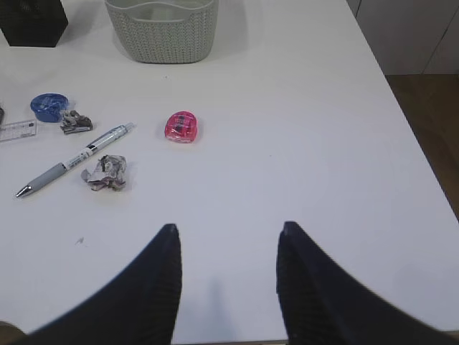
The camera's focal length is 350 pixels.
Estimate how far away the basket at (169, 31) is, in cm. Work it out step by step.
Real size: about 13.6 cm
Edge pixels: (115, 31), (214, 31)
Size in pixels = 214 - 115 = 99 px
Distance from the camera = focal length * real size / size in pixels = 350 * 13.6 / 99 = 48.1 cm
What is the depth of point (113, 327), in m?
0.06
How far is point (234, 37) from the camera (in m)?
0.58
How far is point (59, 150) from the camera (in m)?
0.42
